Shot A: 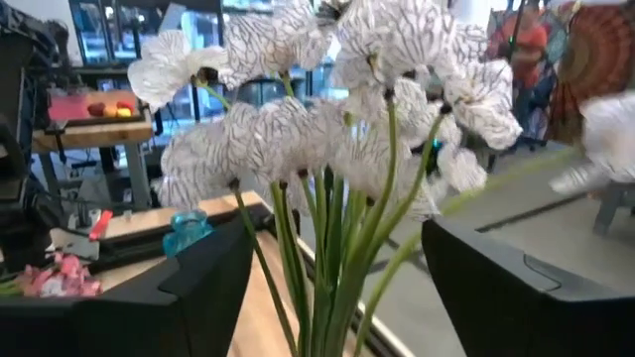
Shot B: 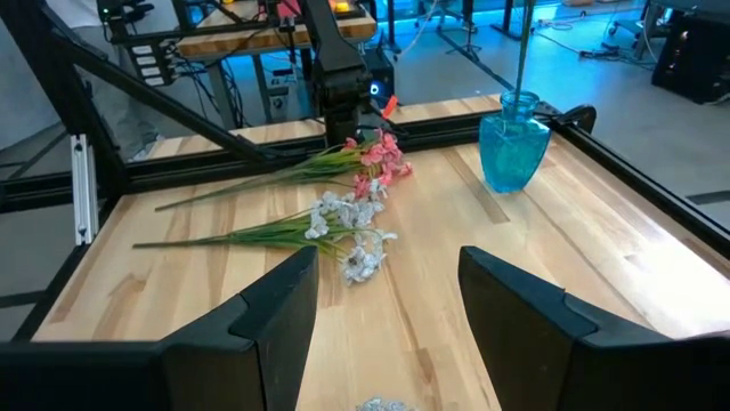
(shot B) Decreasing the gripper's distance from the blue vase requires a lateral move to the right.
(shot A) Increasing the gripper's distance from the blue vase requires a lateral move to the right.
